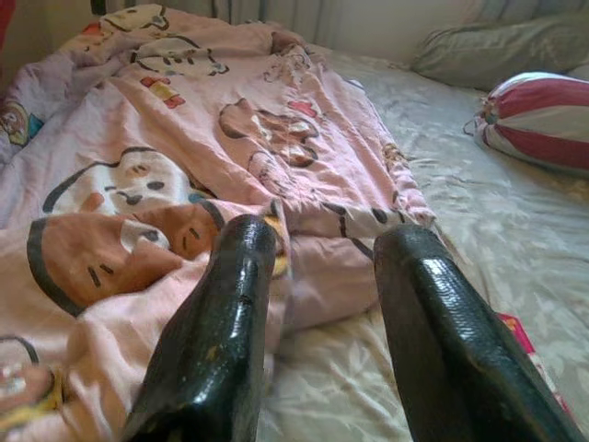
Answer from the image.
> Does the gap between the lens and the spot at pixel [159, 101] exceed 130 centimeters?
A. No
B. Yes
A
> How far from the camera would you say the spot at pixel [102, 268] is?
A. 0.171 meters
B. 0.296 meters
B
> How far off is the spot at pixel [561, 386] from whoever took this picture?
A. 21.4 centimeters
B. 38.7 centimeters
B
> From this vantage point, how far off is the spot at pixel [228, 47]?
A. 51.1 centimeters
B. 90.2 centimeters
B
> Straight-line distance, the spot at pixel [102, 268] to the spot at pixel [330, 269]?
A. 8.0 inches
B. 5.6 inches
A
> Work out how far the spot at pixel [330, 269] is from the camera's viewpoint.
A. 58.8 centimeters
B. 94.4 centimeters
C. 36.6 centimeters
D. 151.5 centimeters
C
